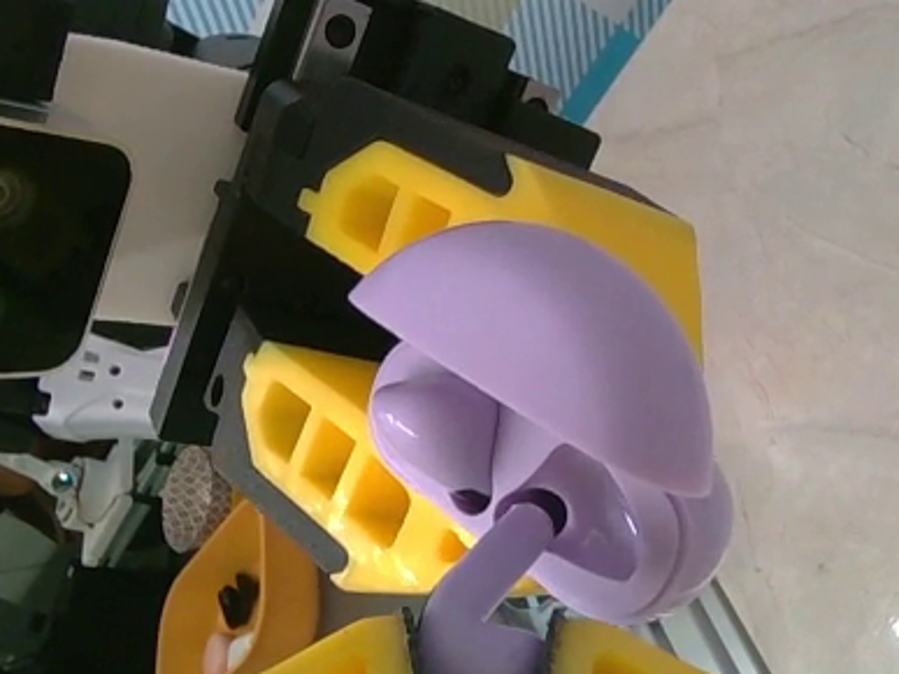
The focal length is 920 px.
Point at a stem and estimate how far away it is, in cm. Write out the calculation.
Location: (514, 561)
Opposite edges: (416, 645), (541, 653)
Size in the image = √((541 − 416)² + (653 − 645)²) = 125 px
Physical size ≈ 1.2 cm
Depth = focal length × physical size / size in the image = 920 × 1.2 / 125 = 8.8 cm
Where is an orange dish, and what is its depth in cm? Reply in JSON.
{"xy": [228, 603], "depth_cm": 92.0}
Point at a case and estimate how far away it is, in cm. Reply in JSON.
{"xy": [642, 538], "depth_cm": 10.0}
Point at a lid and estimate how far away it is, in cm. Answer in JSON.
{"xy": [549, 340], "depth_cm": 9.0}
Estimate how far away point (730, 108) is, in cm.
59.4
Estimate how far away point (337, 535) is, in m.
0.136
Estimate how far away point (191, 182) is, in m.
0.171
